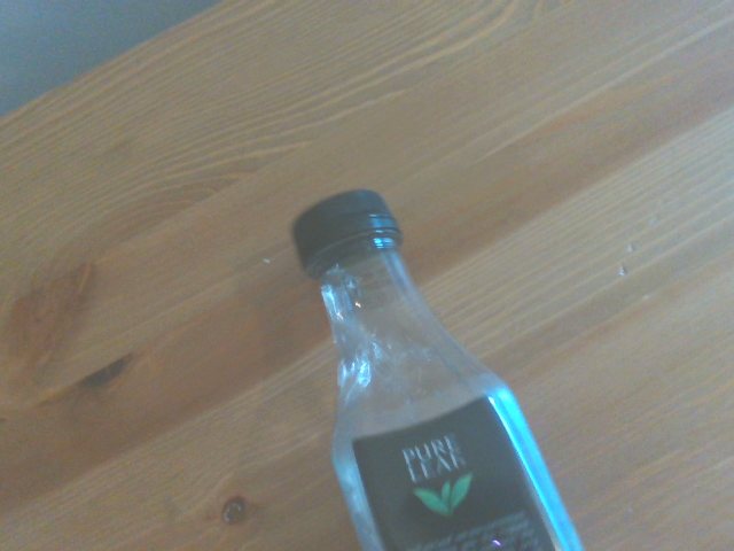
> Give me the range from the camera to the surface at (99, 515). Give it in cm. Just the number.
28.1
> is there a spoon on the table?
no, no spoon in view
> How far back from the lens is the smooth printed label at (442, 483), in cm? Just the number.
21.6
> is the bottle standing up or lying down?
it looks like it's lying on its side on the wood.
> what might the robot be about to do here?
probably pick up the bottle
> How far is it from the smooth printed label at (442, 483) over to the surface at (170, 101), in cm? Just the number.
21.6
